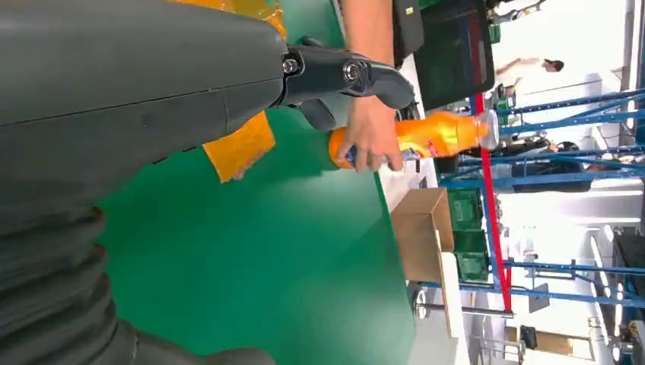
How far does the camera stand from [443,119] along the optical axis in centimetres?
52.7

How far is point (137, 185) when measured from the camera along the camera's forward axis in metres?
0.313

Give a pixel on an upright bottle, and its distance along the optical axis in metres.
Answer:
(426, 134), 0.536 metres
